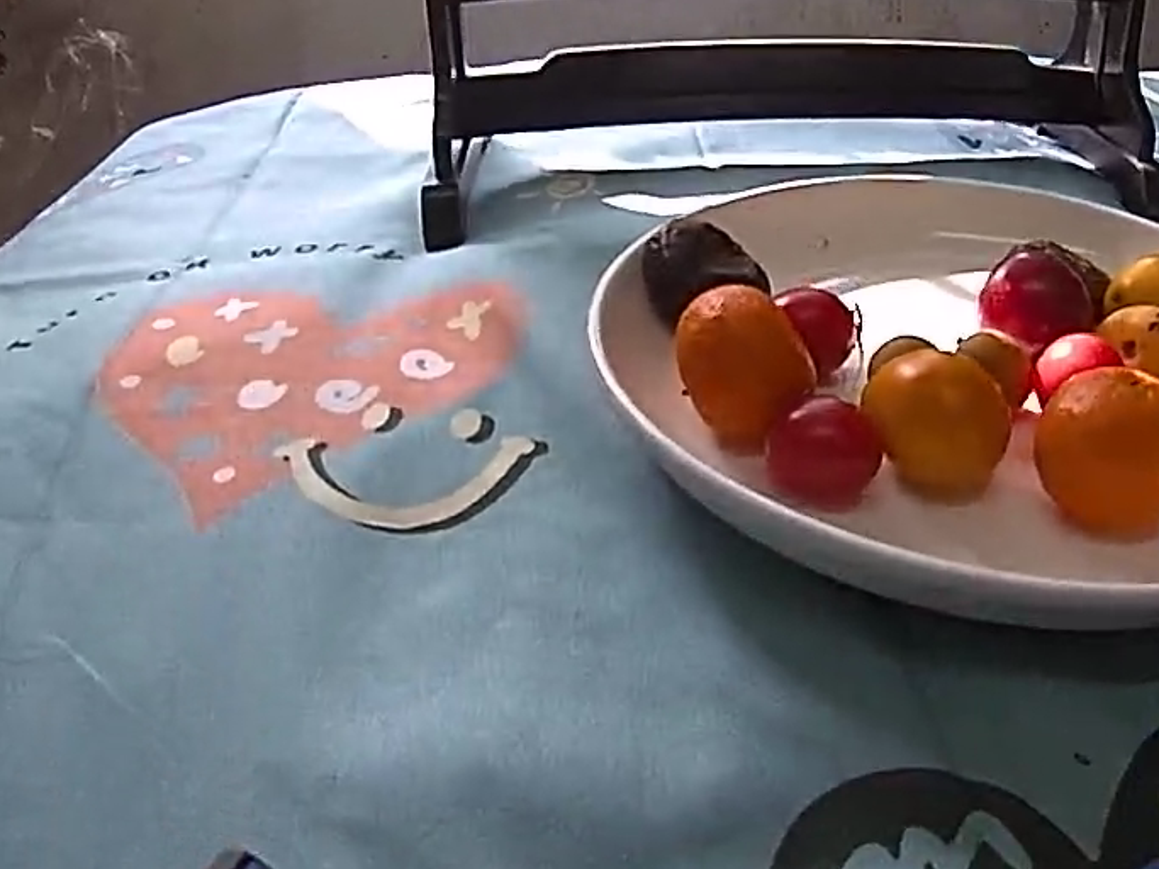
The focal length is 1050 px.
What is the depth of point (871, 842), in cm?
21.0
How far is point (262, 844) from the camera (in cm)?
20.4
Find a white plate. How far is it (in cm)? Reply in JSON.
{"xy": [905, 246], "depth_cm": 40.1}
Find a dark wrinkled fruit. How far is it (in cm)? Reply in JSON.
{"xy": [688, 262], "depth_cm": 33.6}
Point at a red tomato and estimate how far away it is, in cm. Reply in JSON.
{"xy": [820, 454], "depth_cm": 26.9}
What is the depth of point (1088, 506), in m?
0.264
